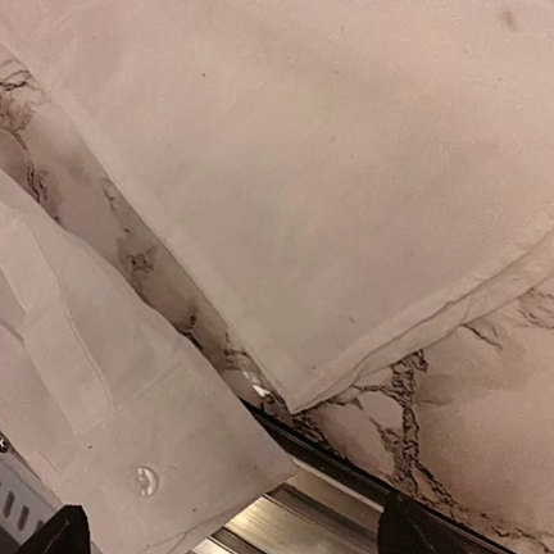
[request] In the picture, if the metal rail at (326, 513) slid a little to the right, would the sideways gap between the metal rail at (326, 513) and the small white button at (144, 481) widen?
[reply] yes
[request] Suppose the camera were aimed squarely at the metal rail at (326, 513). Which way, left or right, should it pan to center the small white button at (144, 481)?
[reply] left
